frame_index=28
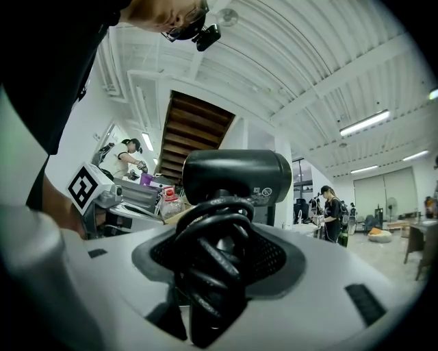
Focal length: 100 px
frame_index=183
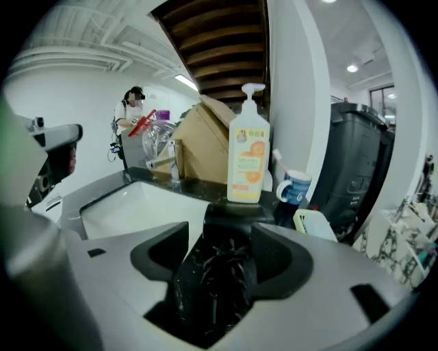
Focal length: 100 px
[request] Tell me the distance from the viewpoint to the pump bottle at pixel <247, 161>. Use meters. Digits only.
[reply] 0.24
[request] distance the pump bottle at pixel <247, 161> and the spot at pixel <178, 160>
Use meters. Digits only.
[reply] 0.26
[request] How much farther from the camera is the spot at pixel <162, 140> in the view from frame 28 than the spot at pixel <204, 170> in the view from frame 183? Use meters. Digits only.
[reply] 1.58
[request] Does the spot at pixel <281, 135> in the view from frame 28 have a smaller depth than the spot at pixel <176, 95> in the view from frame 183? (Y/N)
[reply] Y
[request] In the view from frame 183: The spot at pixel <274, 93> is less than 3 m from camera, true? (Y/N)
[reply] Y
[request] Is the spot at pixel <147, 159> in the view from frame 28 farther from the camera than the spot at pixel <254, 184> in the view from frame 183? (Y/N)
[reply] Y
